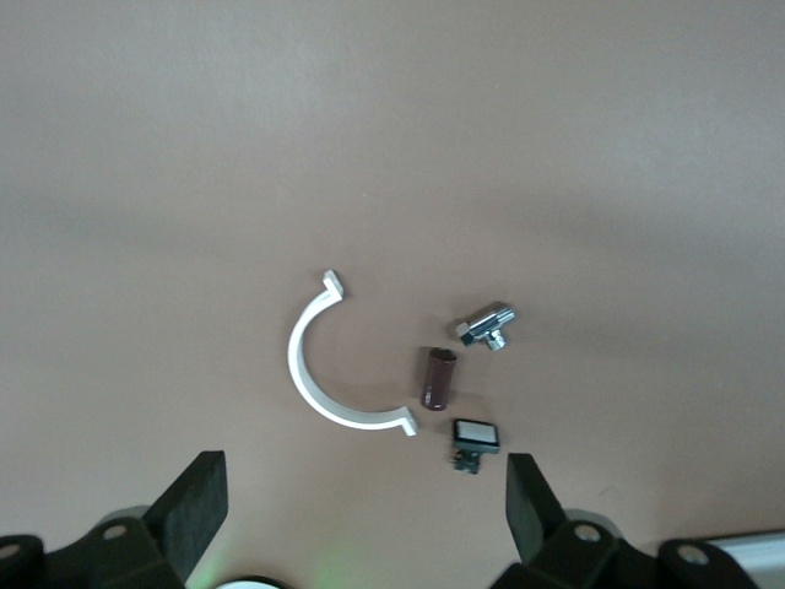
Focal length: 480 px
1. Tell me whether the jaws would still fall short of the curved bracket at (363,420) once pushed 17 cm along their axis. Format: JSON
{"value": true}
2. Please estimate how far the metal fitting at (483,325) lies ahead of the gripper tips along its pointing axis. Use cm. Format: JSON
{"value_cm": 31.5}
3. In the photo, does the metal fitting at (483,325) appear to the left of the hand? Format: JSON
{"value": false}
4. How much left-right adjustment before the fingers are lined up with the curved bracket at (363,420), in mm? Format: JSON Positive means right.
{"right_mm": -26}
